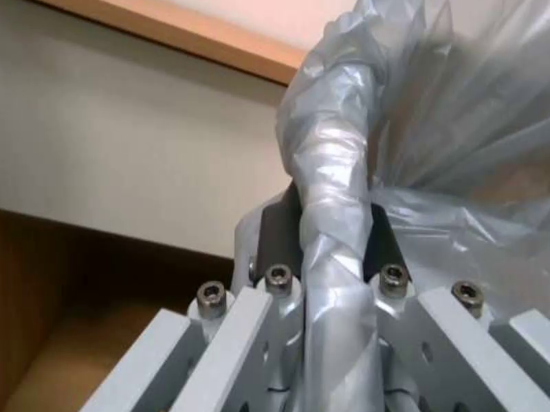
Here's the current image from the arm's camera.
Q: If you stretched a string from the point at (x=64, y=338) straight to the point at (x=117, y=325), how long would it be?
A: approx. 7.2 cm
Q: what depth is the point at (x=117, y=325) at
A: approx. 55.5 cm
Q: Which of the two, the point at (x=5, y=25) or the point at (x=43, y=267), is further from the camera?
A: the point at (x=43, y=267)
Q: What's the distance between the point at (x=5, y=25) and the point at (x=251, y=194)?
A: approx. 22.8 cm
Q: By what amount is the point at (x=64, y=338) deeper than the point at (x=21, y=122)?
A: approx. 21.3 cm
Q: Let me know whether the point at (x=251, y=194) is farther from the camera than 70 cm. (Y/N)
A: N
